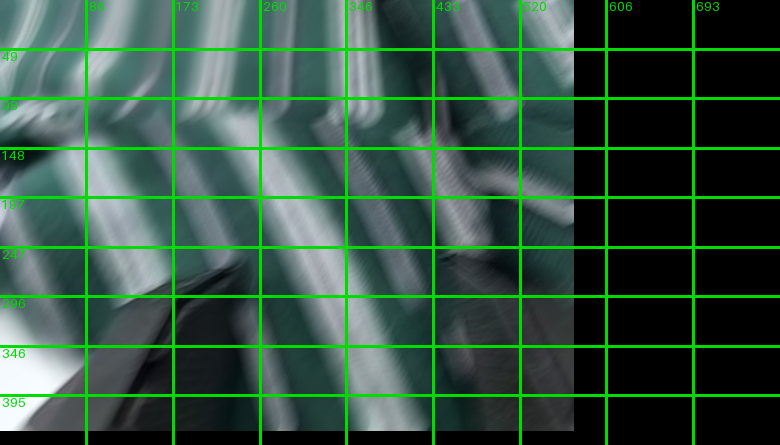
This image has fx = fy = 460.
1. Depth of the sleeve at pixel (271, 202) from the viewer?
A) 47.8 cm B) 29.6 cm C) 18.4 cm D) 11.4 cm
D
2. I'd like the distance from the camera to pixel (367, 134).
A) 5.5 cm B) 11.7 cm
B
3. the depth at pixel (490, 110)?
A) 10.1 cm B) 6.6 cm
A
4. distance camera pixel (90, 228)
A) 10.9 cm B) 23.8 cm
A
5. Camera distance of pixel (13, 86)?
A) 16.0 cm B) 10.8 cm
A
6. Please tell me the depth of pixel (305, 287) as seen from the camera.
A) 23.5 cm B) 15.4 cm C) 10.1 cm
C
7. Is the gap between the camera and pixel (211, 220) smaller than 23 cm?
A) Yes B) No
A
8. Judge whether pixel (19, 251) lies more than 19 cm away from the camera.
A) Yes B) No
B
